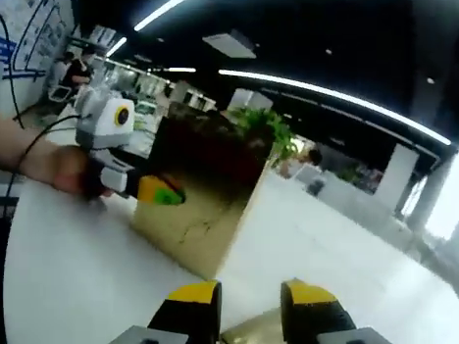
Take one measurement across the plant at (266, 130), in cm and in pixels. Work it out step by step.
Physical size ≈ 33.1 cm
Edges: (243, 108), (292, 156)
Apparent size = √((292 - 243)² + (156 - 108)²) = 69 px
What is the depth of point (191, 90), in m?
5.438
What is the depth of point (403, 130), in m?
3.804
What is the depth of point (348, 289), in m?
0.331
